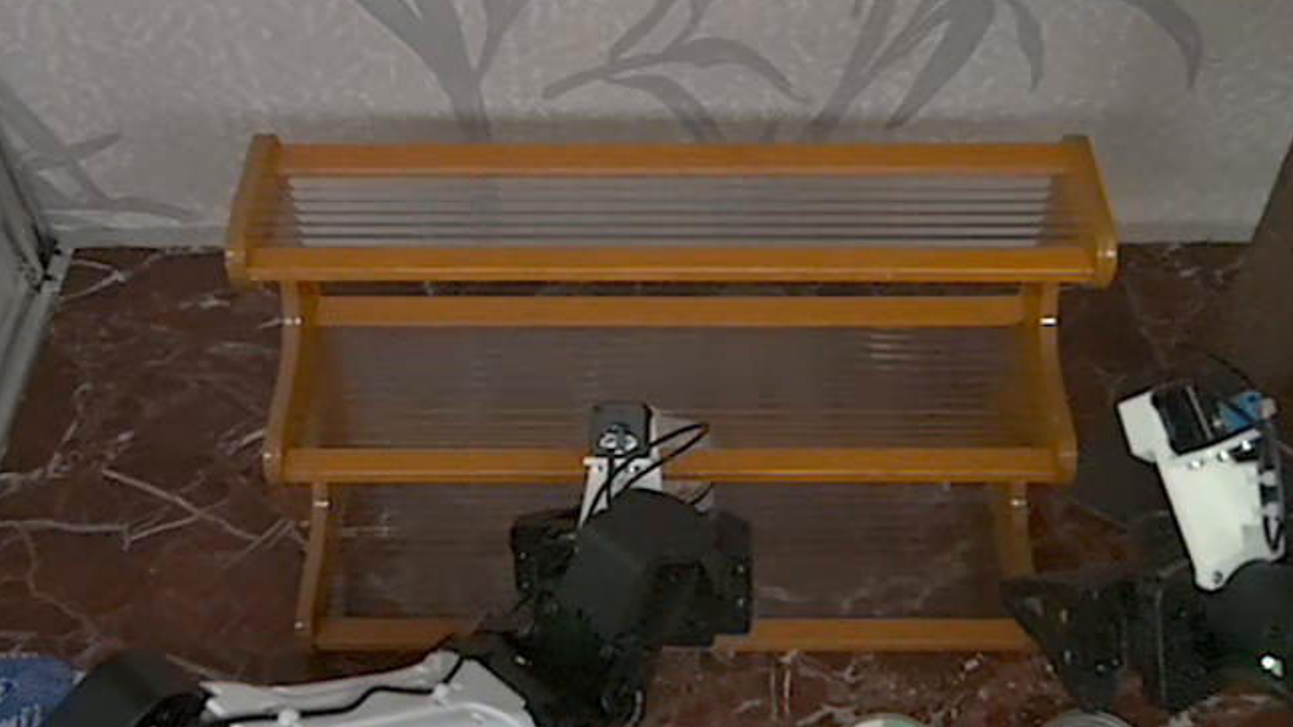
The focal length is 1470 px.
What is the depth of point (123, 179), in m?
1.223
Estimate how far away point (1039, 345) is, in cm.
92.9
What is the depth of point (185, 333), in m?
1.175
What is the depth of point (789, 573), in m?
1.023
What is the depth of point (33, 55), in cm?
112.6
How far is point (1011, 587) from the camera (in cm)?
71.6
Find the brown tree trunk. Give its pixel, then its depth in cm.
(1283, 299), 91.5 cm
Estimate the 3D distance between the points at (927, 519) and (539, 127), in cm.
44.0
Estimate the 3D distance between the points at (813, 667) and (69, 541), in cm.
53.3
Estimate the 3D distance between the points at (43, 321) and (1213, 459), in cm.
94.3
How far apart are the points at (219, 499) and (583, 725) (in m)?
0.479
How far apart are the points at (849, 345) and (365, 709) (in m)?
0.670
